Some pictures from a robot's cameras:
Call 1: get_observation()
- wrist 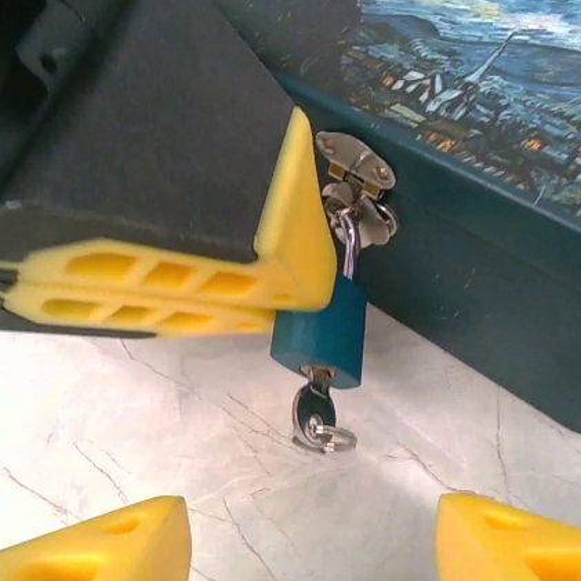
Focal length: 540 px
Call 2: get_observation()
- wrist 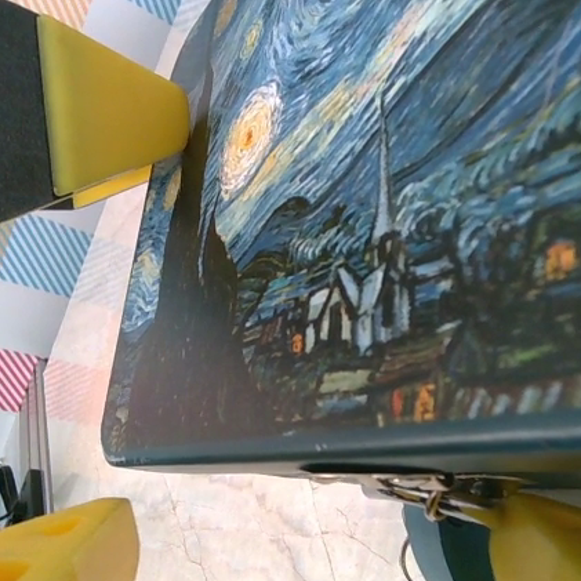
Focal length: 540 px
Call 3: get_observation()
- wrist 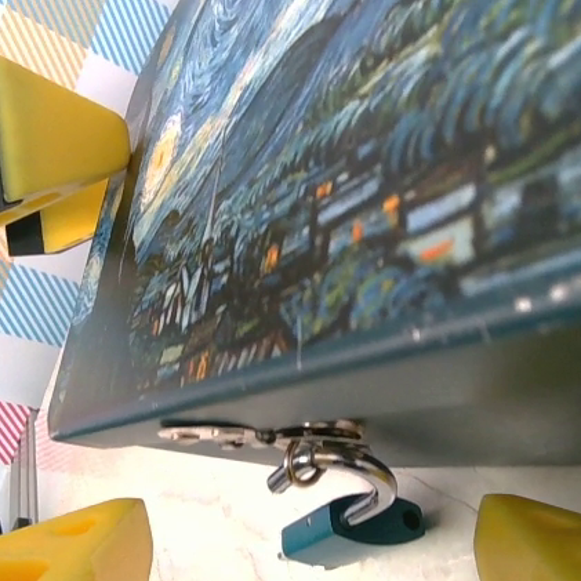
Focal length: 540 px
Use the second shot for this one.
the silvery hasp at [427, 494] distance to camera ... 9 centimeters.
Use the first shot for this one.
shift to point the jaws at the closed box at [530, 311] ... 5 centimeters to the right, 2 centimeters up.
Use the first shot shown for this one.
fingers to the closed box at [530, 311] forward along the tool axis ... 5 centimeters.
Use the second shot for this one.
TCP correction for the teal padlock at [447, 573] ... 3 centimeters to the right, 2 centimeters down.
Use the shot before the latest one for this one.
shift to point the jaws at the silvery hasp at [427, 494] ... 2 centimeters to the right, 1 centimeter up.
